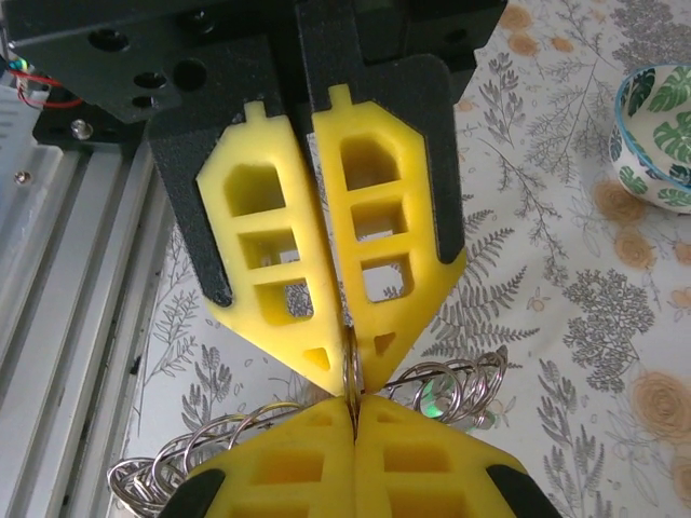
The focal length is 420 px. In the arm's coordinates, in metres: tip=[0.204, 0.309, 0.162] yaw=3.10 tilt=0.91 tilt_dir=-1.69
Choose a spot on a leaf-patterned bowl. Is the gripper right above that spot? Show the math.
Leaf-patterned bowl: at (651, 134)
Going straight down, the gripper lands at: (324, 451)
Offset right in the image ≈ 0.255 m
Offset up in the image ≈ 0.222 m
Image right, in the arm's axes = (cos(yaw), sin(yaw)) = (cos(3.10), sin(3.10)) = (-0.999, 0.042)
Image up, in the arm's axes = (-sin(yaw), cos(yaw)) = (-0.042, -0.999)
Move = offset right × image right + offset up × image up = 0.255 × (-0.999, 0.042) + 0.222 × (-0.042, -0.999) = (-0.264, -0.211) m
Target = tip + move = (0.204, 0.309) + (-0.264, -0.211) = (-0.060, 0.098) m
Distance to move = √((-0.264)² + (-0.211)²) = 0.338 m
Lined up (within 0.02 m)? 0.338 ≥ 0.02, so no
